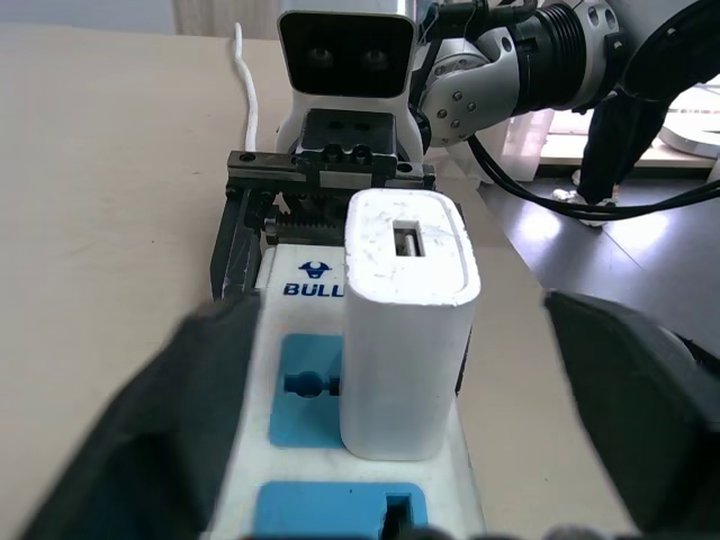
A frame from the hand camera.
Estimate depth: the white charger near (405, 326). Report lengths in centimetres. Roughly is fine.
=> Approximately 8 centimetres.
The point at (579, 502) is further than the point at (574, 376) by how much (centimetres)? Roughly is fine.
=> Approximately 4 centimetres.
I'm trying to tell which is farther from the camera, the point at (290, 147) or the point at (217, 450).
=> The point at (290, 147).
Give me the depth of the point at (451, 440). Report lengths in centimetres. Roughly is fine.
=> Approximately 11 centimetres.
